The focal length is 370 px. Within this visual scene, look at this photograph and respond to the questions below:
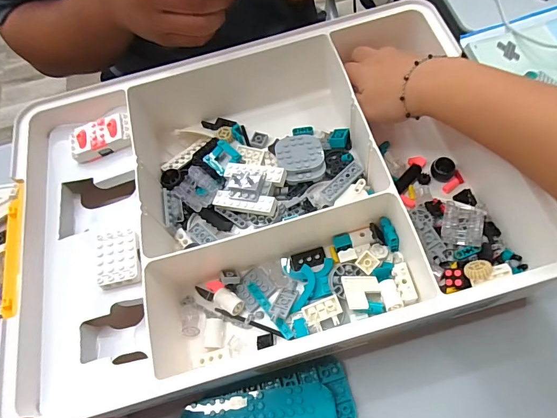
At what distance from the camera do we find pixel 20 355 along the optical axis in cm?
28.2

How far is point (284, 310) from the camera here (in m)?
0.312

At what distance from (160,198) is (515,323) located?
1.131 ft

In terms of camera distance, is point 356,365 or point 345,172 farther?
point 345,172

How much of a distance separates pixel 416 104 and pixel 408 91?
0.51 inches

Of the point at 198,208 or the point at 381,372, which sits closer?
the point at 381,372

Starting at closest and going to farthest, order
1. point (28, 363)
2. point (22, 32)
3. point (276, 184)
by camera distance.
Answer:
point (28, 363) < point (276, 184) < point (22, 32)

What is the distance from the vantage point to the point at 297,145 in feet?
1.274

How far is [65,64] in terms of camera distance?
55.2 centimetres

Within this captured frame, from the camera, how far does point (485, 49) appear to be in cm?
43.5

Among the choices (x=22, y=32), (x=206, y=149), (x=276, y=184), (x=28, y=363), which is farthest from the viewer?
(x=22, y=32)

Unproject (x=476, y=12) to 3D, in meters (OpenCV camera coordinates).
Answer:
(0.254, -0.251, 0.474)

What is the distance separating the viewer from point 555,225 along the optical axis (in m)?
0.254

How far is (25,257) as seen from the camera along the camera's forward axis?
322mm

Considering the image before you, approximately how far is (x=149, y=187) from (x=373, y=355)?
0.829 ft

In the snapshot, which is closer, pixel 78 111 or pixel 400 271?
pixel 400 271

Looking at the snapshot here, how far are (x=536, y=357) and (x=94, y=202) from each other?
1.431 ft

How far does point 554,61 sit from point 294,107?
0.990 ft

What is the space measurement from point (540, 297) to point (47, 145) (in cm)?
49.4

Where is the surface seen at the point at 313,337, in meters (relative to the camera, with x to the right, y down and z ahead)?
(0.024, 0.090, 0.252)

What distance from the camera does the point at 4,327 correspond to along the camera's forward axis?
0.289 meters

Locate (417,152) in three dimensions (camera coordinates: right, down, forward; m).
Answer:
(0.143, -0.058, 0.376)

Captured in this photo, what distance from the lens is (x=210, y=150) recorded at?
1.368ft
